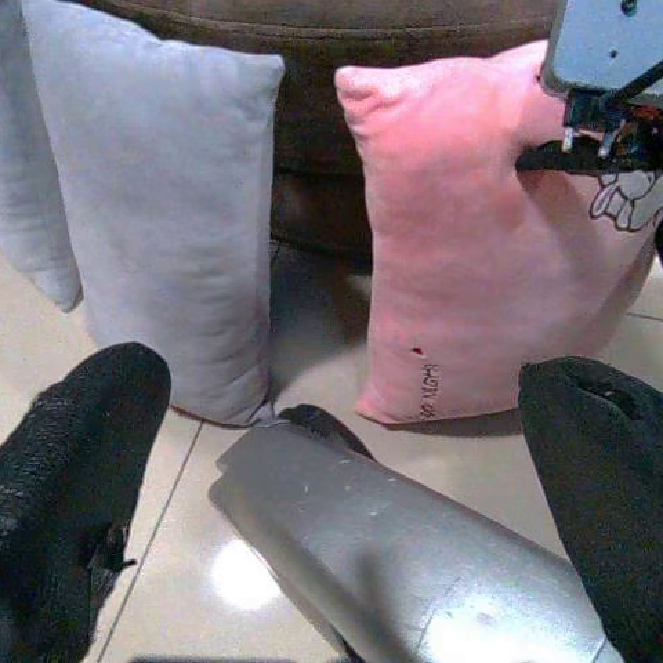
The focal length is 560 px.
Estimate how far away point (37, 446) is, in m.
0.07
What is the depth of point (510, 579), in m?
0.16
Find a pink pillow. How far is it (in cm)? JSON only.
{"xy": [504, 268], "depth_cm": 40.7}
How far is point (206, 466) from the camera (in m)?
0.63
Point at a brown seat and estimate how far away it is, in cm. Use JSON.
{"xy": [321, 35], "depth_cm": 41.5}
